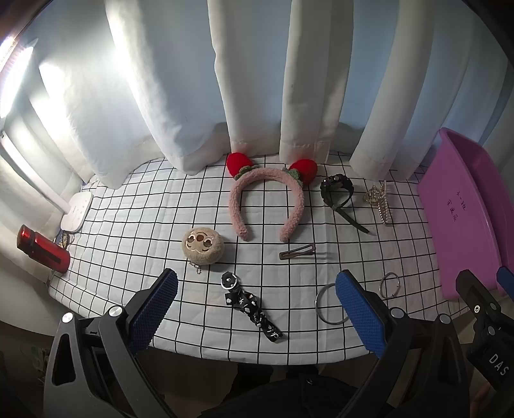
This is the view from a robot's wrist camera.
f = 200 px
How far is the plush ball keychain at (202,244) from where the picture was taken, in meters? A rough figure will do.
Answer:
0.32
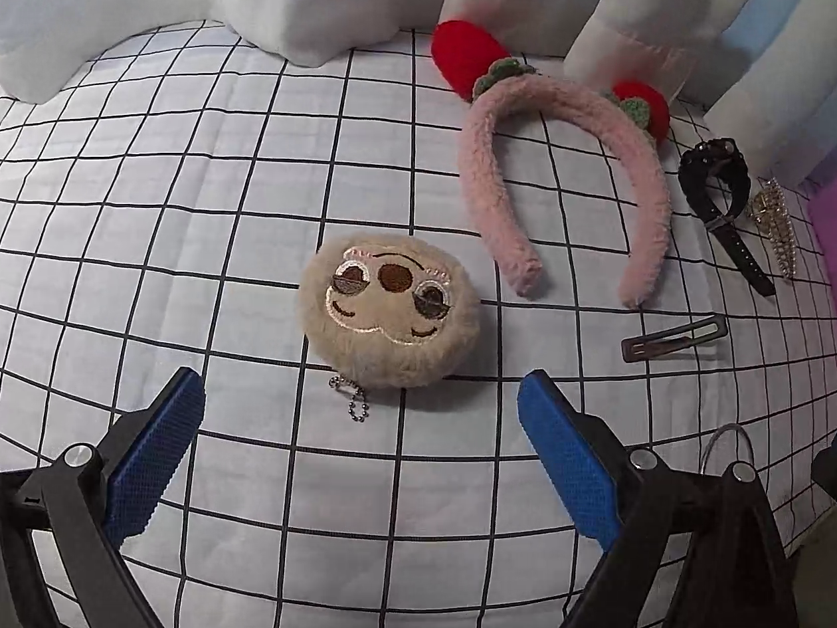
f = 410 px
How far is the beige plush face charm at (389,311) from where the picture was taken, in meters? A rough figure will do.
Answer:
0.15
